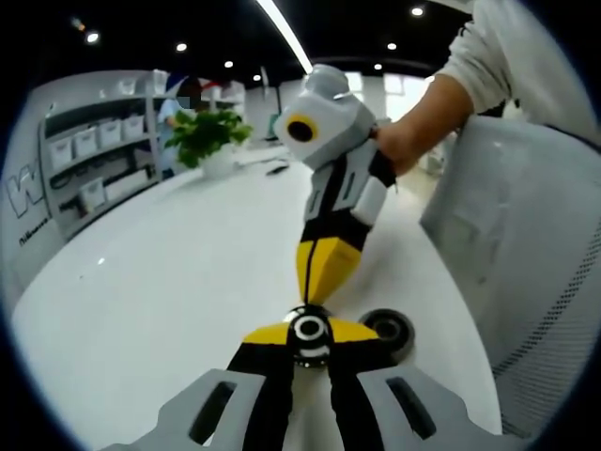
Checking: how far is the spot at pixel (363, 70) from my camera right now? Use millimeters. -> Around 3709 millimeters.
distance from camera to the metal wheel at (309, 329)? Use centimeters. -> It's about 11.9 centimeters away.
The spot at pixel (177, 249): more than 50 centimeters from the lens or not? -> No.
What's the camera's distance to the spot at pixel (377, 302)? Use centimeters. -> I'd say 15.6 centimeters.
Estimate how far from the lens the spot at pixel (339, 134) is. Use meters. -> It's 0.147 meters away.
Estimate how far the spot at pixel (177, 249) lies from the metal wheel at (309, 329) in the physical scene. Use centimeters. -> Best guess: 24.9 centimeters.
